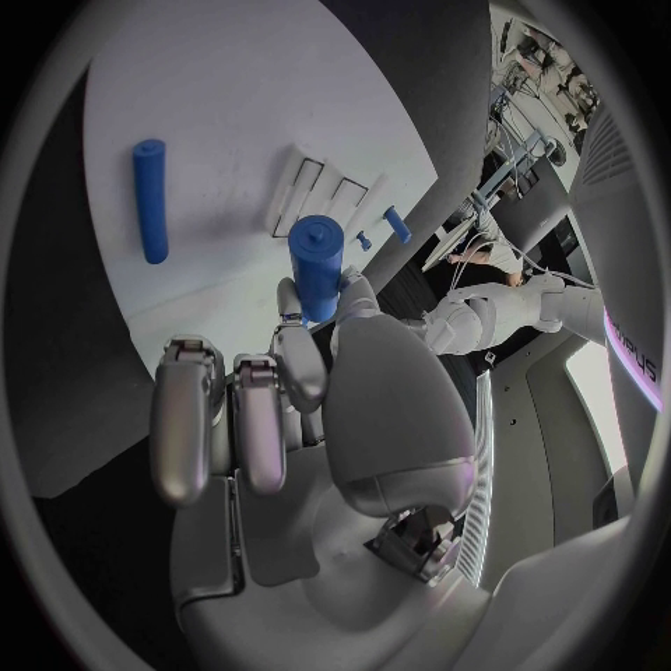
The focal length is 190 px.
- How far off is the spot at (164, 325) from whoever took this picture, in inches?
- 4.9 inches
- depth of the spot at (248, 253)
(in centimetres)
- 14.4 centimetres
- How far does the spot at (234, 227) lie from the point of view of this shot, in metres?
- 0.114 metres
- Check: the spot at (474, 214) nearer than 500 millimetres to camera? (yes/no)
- no
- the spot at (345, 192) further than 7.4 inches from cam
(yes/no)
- no
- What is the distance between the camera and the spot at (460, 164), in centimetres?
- 25.6 centimetres
